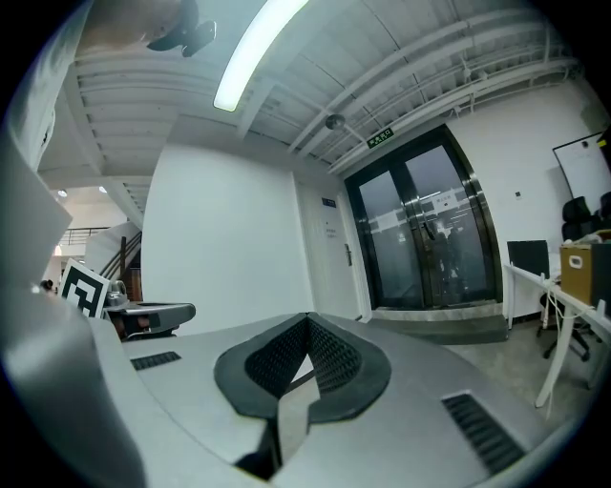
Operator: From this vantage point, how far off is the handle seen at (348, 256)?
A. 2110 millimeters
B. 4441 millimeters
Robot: A.
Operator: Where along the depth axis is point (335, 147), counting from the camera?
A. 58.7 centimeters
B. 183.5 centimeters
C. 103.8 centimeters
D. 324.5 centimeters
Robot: B.
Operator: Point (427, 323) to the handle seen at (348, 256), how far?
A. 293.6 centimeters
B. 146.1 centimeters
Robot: B.
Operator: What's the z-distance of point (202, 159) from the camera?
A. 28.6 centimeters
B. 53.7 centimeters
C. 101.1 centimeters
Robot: C.
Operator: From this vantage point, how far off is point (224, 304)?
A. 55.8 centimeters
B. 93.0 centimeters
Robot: B.
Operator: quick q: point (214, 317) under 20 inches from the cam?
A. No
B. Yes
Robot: A.
